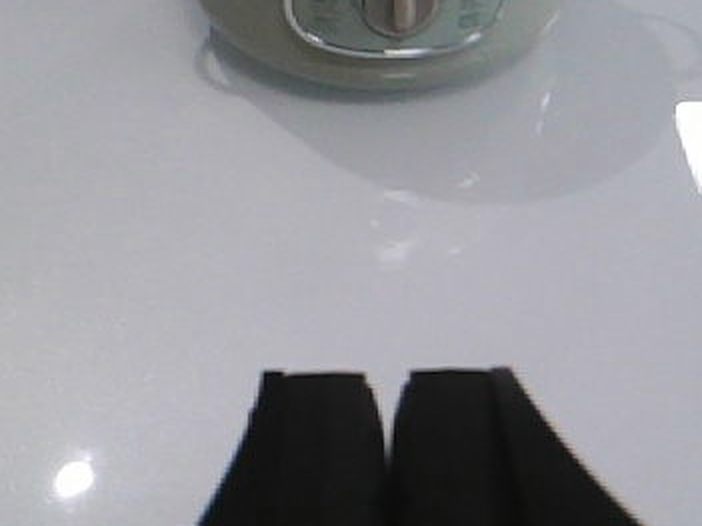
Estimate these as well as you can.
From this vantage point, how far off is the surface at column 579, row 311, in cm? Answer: The camera sees the surface at column 579, row 311 at a depth of 48.1 cm.
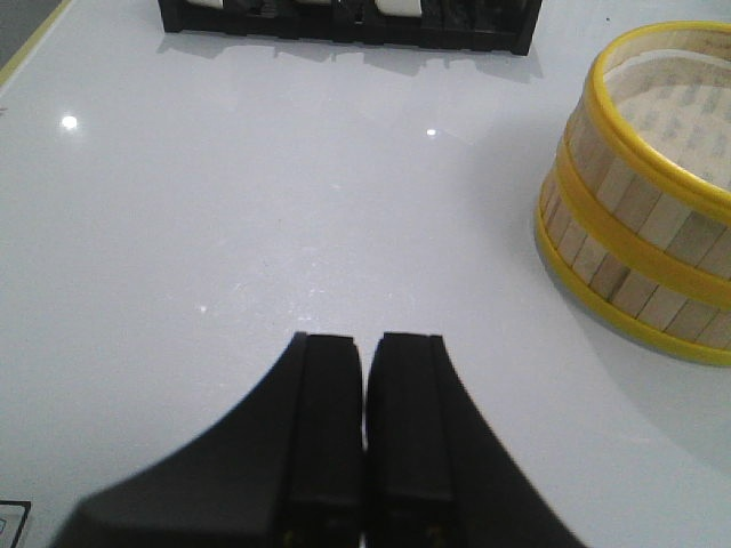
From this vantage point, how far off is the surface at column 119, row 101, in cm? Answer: The camera sees the surface at column 119, row 101 at a depth of 53.3 cm.
